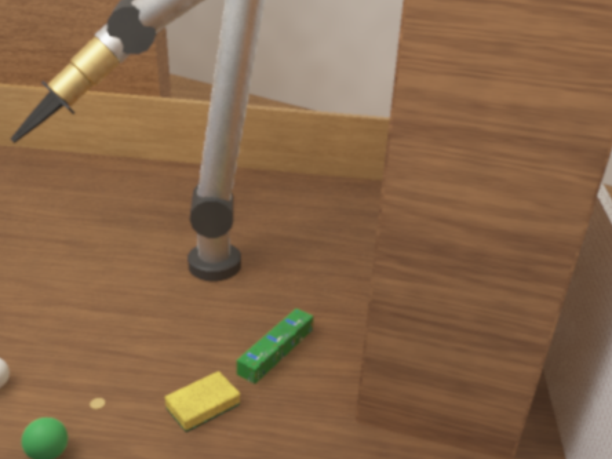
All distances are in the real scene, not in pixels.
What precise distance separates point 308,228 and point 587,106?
0.968 meters

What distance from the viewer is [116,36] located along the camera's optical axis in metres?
1.292

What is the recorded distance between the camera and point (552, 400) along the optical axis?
45.82 inches

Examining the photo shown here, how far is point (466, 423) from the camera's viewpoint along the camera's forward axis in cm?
103.6

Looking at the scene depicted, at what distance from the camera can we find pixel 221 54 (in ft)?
4.040

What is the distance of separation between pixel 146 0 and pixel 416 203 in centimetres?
70.5

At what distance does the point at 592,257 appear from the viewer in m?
1.046

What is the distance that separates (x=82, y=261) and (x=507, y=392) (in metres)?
0.973

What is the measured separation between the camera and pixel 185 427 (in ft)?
3.507

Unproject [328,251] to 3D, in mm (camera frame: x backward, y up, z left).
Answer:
(-1568, -53, -54)

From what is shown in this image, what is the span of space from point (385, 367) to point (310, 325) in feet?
0.964

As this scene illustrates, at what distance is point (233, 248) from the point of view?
1.497 meters

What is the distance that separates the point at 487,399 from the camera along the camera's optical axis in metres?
0.999

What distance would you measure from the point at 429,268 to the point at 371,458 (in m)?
0.344

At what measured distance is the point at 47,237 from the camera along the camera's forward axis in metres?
1.572

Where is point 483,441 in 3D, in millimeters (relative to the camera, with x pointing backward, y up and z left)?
(-1044, -342, -286)

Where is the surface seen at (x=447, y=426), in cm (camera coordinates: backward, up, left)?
(-105.1, -31.9, -22.9)
